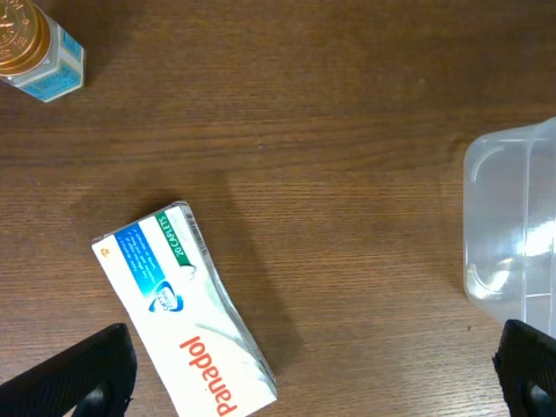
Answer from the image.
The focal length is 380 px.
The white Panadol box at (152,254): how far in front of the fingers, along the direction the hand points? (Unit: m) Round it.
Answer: About 0.09 metres along the axis.
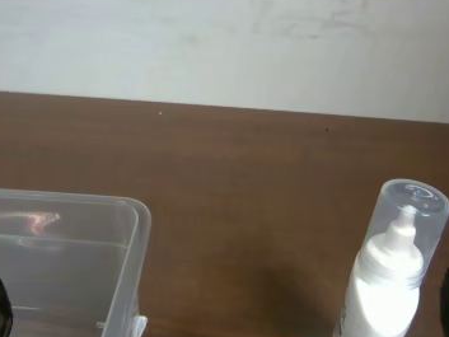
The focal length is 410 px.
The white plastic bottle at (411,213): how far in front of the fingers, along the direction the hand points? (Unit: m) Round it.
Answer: About 0.08 metres along the axis.
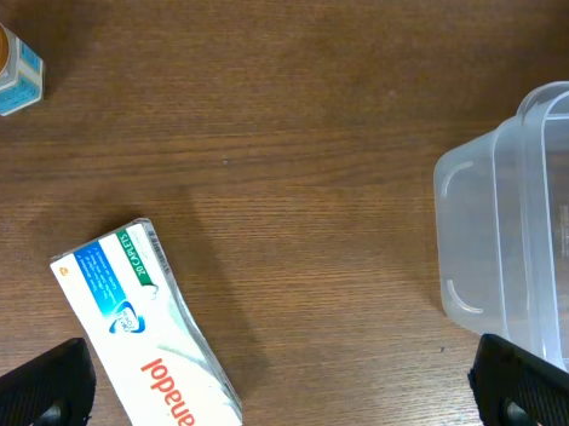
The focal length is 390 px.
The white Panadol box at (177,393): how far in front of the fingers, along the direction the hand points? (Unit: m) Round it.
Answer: About 0.07 metres along the axis.
